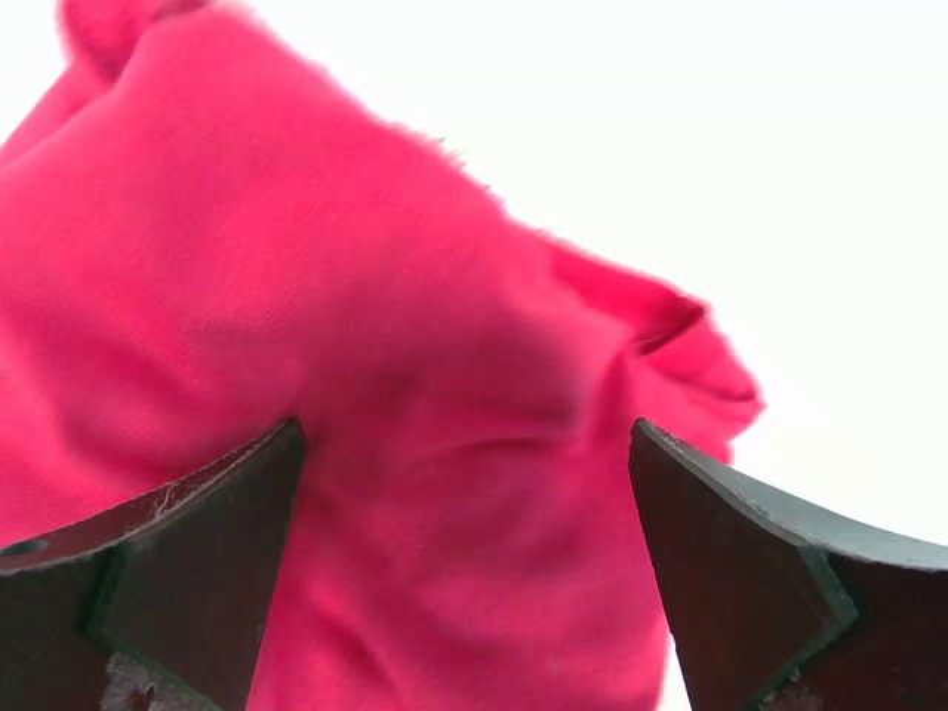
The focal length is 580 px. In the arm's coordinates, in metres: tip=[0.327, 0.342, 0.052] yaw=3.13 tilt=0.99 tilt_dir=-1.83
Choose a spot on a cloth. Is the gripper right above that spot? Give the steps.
Cloth: at (234, 252)
Where the gripper would land: (459, 437)
Gap right in the image ~ -0.056 m
Gap up in the image ~ 0.043 m
Image right, in the arm's axes = (cos(yaw), sin(yaw)) = (cos(3.13), sin(3.13)) = (-1.000, 0.012)
Image up, in the arm's axes = (-sin(yaw), cos(yaw)) = (-0.012, -1.000)
Move = gap right * image right + gap up * image up = -0.056 * (-1.000, 0.012) + 0.043 * (-0.012, -1.000) = (0.055, -0.044) m
Target = tip + move = (0.327, 0.342) + (0.055, -0.044) = (0.382, 0.298) m
Length of the move = sqrt(0.055**2 + (-0.044)**2) = 0.070 m
Lined up (within 0.02 m)? 0.070 >= 0.02, so no
